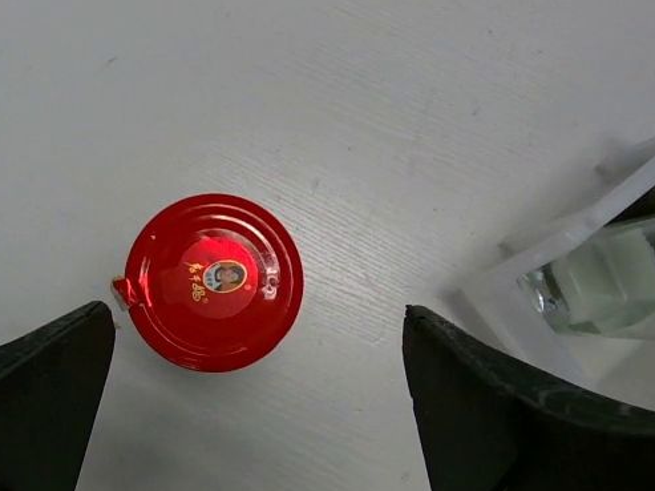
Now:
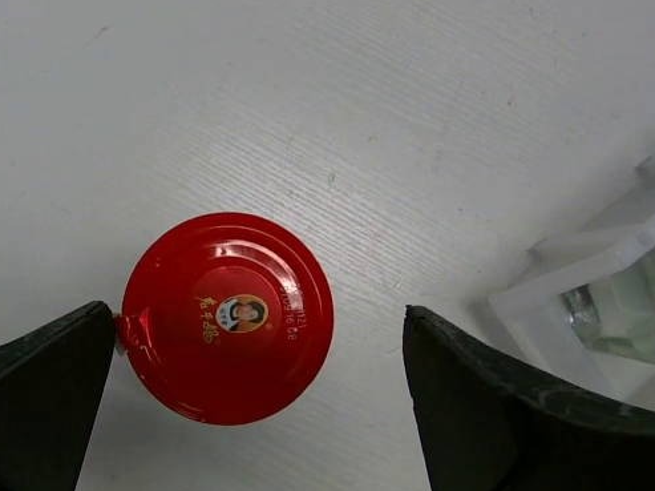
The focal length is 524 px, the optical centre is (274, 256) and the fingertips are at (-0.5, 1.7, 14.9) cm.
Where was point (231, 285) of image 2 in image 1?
[215, 253]
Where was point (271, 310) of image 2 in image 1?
[250, 273]
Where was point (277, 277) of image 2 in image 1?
[254, 246]
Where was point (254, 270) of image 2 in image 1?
[235, 240]
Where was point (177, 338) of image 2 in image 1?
[170, 298]
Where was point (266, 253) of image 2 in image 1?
[245, 226]
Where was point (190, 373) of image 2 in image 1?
[179, 325]
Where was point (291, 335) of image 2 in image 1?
[267, 295]
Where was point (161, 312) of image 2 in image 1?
[157, 276]
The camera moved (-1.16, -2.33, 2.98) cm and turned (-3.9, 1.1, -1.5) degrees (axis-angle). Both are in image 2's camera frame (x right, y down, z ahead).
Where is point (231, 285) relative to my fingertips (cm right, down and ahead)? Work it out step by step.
Match in image 1: (215, 253)
Lens distortion: small
Corrected for the turn = (215, 253) rotated by (3.9, -1.1, 1.5) degrees = (205, 216)
Shift in y = 216 - 285 = -69 px
Pixels from centre = 216 - 256 = -40 px
Depth = (focal length * move down - pixels from centre * move ahead) / shift = (524 * (-2.33) - (-40) * 2.98) / (-69) = (-1220.92 - (-119.2)) / (-69) = -1101.72 / (-69) = 16.0 cm
Right of the camera = (x - centre x) * depth / focal length = (231 - 274) * 16.0 / 524 = -1.3 cm
Down from the camera = (y - centre y) * depth / focal length = (285 - 256) * 16.0 / 524 = 0.9 cm
Offset = (right, down, depth) - fingertips = (-1.3, 0.9, 16.0) - (-0.5, 1.7, 14.9) = (-0.8, -0.8, 1.1) cm
Between the fingers? maybe
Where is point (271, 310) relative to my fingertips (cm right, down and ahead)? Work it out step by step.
Match in image 1: (250, 273)
Lens distortion: small
Corrected for the turn = (250, 273) rotated by (3.9, -1.1, 1.5) degrees = (240, 237)
Shift in y = 237 - 310 = -73 px
Pixels from centre = 237 - 256 = -19 px
Depth = (focal length * move down - pixels from centre * move ahead) / shift = (524 * (-2.33) - (-19) * 2.98) / (-73) = (-1220.92 - (-56.62)) / (-73) = -1164.3 / (-73) = 15.9 cm
Right of the camera = (x - centre x) * depth / focal length = (271 - 274) * 15.9 / 524 = -0.1 cm
Down from the camera = (y - centre y) * depth / focal length = (310 - 256) * 15.9 / 524 = 1.6 cm
Offset = (right, down, depth) - fingertips = (-0.1, 1.6, 15.9) - (-0.5, 1.7, 14.9) = (0.4, -0.1, 1.0) cm
Between the fingers? maybe
